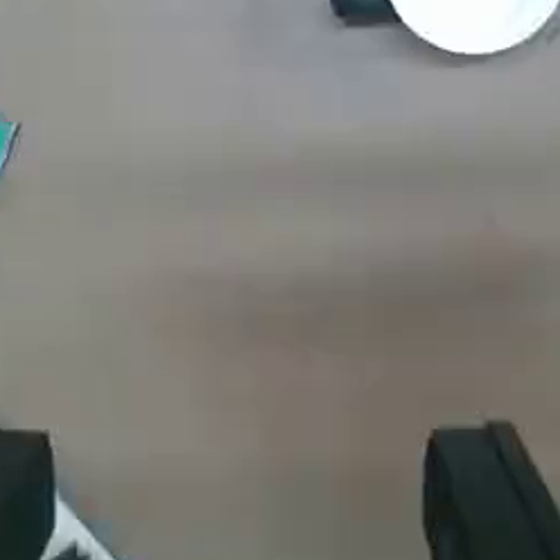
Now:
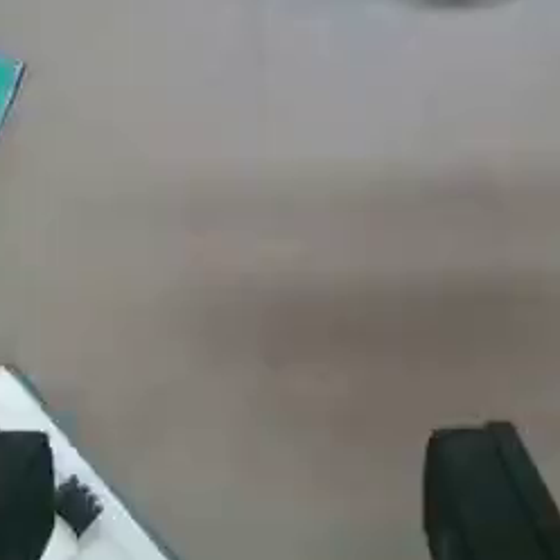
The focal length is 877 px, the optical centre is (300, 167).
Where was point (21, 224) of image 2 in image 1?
[16, 288]
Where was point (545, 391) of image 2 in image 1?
[555, 451]
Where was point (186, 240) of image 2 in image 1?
[188, 302]
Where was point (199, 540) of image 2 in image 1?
out of view
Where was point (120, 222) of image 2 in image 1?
[120, 285]
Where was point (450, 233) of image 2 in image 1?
[459, 293]
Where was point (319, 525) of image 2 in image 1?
out of view
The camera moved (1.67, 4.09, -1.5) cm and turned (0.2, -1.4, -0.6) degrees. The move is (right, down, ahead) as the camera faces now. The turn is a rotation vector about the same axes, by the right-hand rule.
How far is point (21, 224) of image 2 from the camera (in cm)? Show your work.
Match in image 1: (16, 288)
Lens distortion: small
Without the rotation = (16, 288) rotated by (-0.2, 1.4, 0.6) degrees = (38, 287)
Shift in y = 287 - 224 = 63 px
Pixels from centre = 287 - 167 = 120 px
Depth = (focal length * move down - pixels from centre * move ahead) / shift = (877 * 4.09 - 120 * (-1.5)) / 63 = (3586.93 - (-180)) / 63 = 3766.93 / 63 = 59.8 cm
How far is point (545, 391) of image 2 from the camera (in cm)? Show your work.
Match in image 1: (555, 451)
Lens distortion: small
Without the rotation = (555, 451) rotated by (-0.2, 1.4, 0.6) degrees = (576, 459)
Shift in y = 459 - 391 = 68 px
Pixels from centre = 459 - 167 = 292 px
Depth = (focal length * move down - pixels from centre * move ahead) / shift = (877 * 4.09 - 292 * (-1.5)) / 68 = (3586.93 - (-438)) / 68 = 4024.93 / 68 = 59.2 cm
